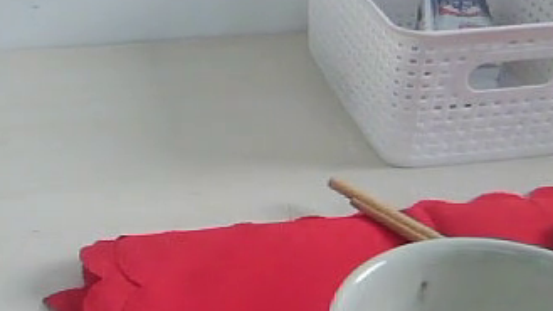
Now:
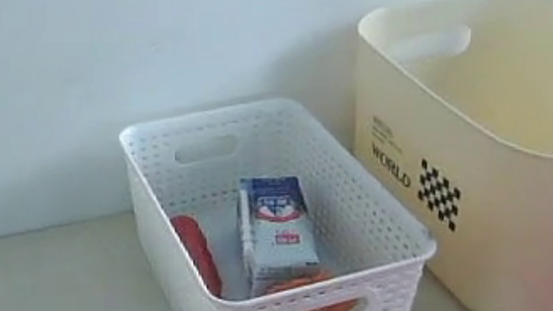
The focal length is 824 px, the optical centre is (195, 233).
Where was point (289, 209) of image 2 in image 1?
[475, 8]
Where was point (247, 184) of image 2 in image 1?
out of view
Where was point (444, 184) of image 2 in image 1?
out of view
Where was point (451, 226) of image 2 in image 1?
out of view
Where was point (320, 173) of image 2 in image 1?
out of view
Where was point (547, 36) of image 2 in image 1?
out of view
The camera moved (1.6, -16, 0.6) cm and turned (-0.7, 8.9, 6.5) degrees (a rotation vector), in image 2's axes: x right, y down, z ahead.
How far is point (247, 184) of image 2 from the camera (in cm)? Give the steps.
Same point in image 1: out of view, so can't triangulate
Estimated depth ≈ 61.8 cm
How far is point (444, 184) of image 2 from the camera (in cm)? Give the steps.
Same point in image 1: out of view, so can't triangulate
Estimated depth ≈ 54.8 cm
